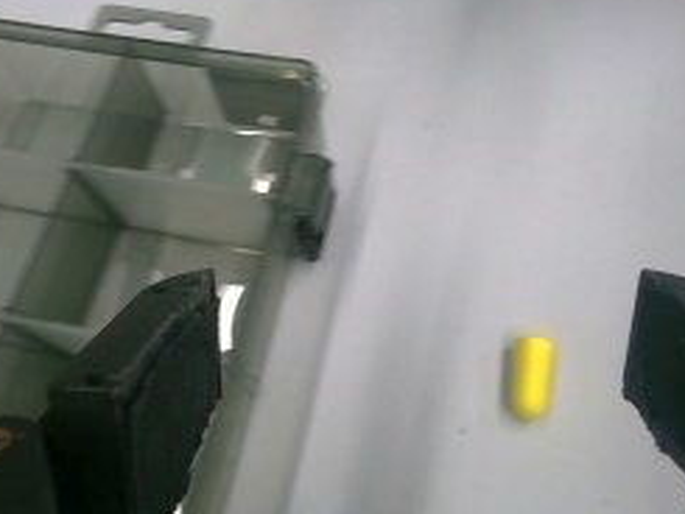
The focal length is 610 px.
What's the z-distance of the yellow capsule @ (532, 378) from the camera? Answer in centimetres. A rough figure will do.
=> About 18 centimetres
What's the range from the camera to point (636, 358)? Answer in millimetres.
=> About 94 millimetres
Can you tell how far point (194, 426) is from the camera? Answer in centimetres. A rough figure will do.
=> About 9 centimetres
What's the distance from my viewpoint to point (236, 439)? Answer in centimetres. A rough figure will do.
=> About 19 centimetres
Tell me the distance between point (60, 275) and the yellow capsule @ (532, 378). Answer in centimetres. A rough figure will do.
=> About 15 centimetres
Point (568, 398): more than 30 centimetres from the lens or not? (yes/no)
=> No
